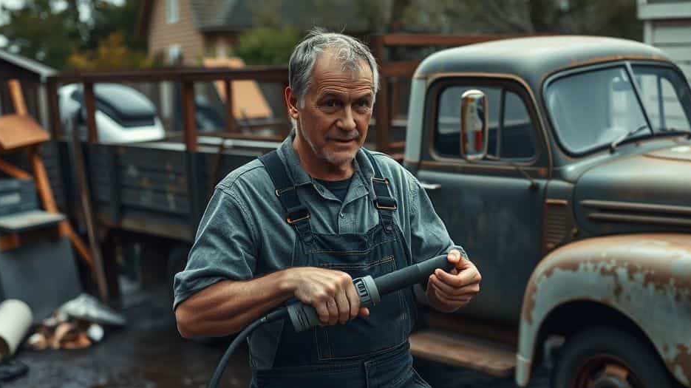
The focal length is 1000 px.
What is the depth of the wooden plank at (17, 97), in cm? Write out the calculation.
Edge pixels: (12, 79), (22, 115)
Physical span ~ 38.3 cm
Span in the image = sqrt((22 - 12)**2 + (115 - 79)**2) = 37 px
Distance = focal length * physical span / span in the image = 1000 * 38.3 / 37 = 1035.1 cm
